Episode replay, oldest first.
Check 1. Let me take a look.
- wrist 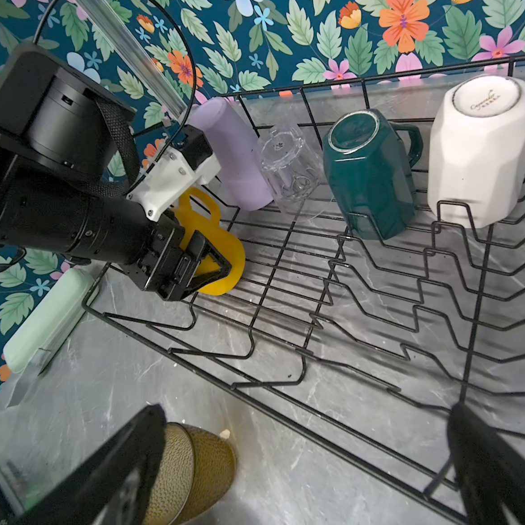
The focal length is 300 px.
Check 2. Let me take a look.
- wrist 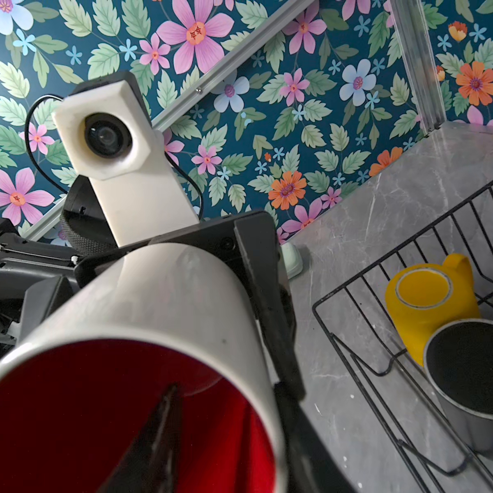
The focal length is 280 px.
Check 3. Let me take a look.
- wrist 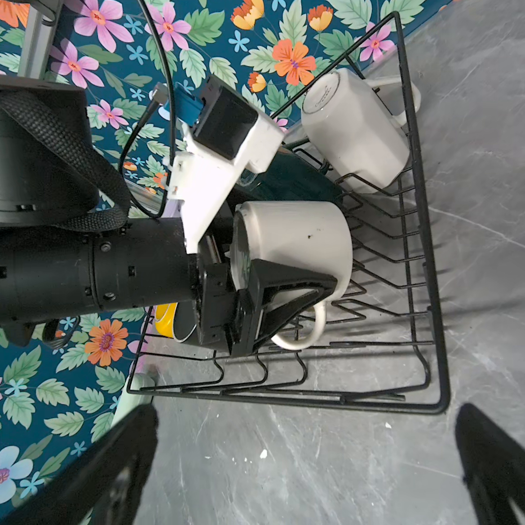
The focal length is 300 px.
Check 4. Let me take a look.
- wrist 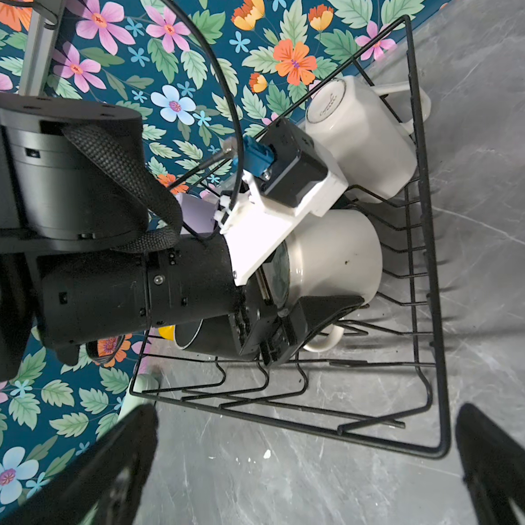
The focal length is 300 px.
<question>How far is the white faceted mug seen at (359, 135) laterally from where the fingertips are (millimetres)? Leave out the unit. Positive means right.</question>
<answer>58</answer>
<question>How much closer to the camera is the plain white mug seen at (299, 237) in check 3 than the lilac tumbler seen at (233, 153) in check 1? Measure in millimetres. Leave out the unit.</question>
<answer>155</answer>
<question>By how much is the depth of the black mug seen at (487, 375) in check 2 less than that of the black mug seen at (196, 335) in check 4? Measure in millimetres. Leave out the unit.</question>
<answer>127</answer>
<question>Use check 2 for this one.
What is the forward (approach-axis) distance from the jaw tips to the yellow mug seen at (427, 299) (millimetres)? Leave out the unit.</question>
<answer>164</answer>
